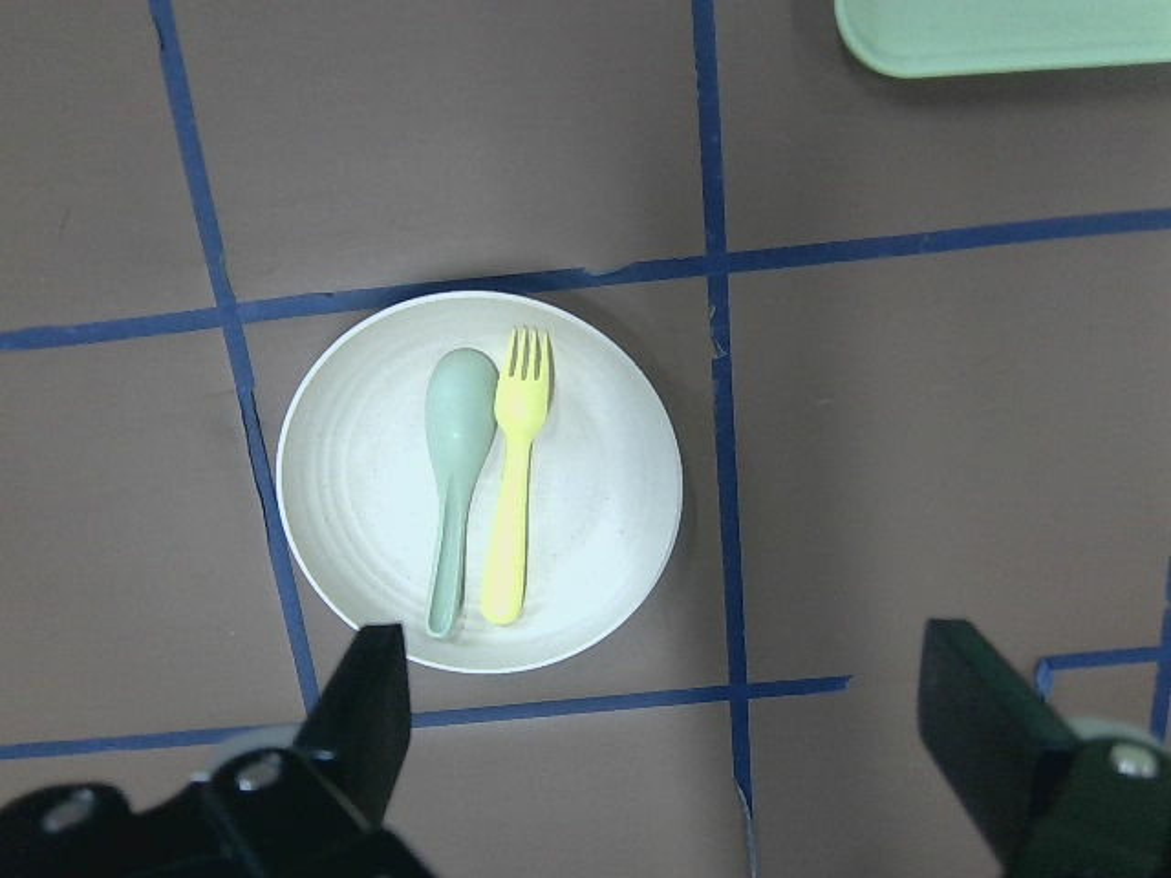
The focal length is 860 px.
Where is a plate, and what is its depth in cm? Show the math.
Pixel: (355, 485)
Opposite edges: (298, 390), (661, 572)
Size in the image = √((661 - 298)² + (572 - 390)²) = 406 px
Actual size ≈ 20.0 cm
Distance = focal length × actual size / size in the image = 860 × 20.0 / 406 = 42.4 cm
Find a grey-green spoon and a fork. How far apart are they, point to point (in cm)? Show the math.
Grey-green spoon: pixel (461, 392), depth ≈ 41.7 cm
Fork: pixel (522, 388), depth ≈ 41.4 cm
Offset across the image ≈ 3.0 cm
Depth offset = 41.7 - 41.4 = 0.3 cm
Total distance = √(offset across the image² + depth offset²) = √(3.0² + 0.3²) = 3.0 cm
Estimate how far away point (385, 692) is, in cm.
13.0
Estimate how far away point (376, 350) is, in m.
0.427
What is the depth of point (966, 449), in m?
0.443
